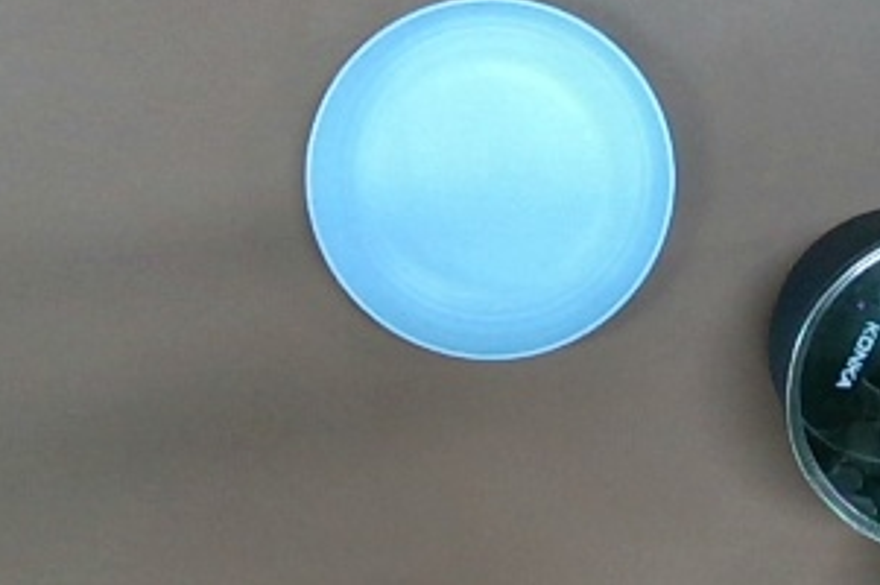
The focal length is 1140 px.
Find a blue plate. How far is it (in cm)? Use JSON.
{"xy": [492, 176], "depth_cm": 63.6}
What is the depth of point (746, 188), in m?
0.64
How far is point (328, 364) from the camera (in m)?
0.66
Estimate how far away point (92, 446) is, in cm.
67.3
